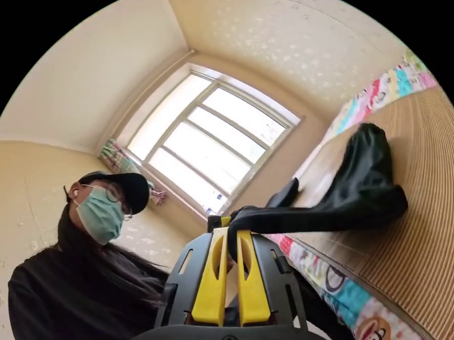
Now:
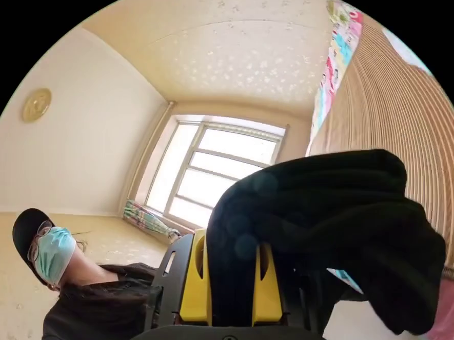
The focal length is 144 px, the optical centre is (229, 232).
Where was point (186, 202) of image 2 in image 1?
[170, 156]
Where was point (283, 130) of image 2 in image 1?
[298, 119]
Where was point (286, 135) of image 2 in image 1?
[299, 125]
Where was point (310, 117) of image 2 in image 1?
[329, 120]
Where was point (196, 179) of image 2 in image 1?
[189, 135]
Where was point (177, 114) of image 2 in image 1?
[194, 64]
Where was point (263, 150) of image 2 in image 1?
[268, 128]
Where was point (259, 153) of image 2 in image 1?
[262, 130]
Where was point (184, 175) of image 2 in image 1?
[177, 126]
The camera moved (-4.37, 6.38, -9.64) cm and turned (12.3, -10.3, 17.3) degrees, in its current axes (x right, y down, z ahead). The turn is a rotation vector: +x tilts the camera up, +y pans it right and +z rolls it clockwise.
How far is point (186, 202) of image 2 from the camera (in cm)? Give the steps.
Same point in image 1: (170, 156)
Lens distortion: too large to triangulate
Depth ≈ 217.3 cm
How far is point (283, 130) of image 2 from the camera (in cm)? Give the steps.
Same point in image 1: (298, 119)
Lens distortion: too large to triangulate
Depth ≈ 162.2 cm
